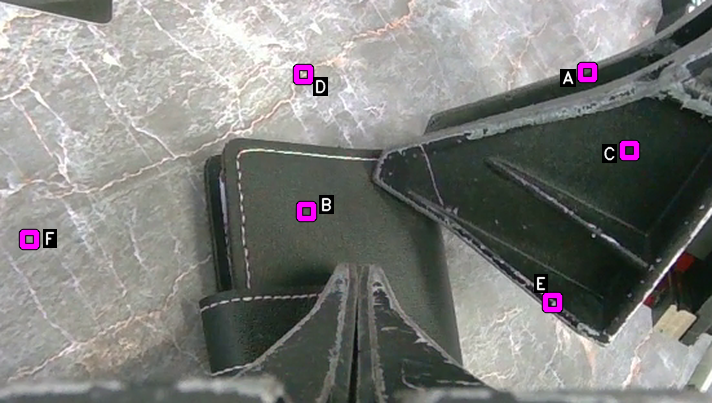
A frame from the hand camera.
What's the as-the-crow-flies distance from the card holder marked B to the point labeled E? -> 7.0 cm
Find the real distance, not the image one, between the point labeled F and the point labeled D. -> 9.7 cm
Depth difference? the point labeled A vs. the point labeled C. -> 3.6 cm
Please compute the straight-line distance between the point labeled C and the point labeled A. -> 4.6 cm
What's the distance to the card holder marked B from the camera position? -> 15.8 cm
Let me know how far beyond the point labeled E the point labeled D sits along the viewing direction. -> 5.0 cm
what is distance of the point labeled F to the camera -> 13.2 cm
